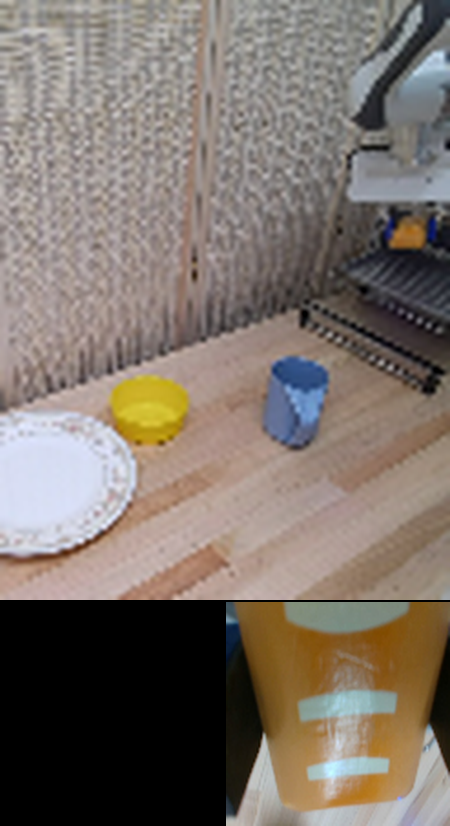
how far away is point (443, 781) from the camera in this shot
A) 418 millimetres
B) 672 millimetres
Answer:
A) 418 millimetres
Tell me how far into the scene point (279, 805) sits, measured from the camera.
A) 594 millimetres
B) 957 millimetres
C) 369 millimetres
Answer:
C) 369 millimetres
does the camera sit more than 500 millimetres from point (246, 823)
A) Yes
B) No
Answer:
B) No
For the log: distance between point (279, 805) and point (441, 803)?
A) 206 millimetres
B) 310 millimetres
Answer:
B) 310 millimetres
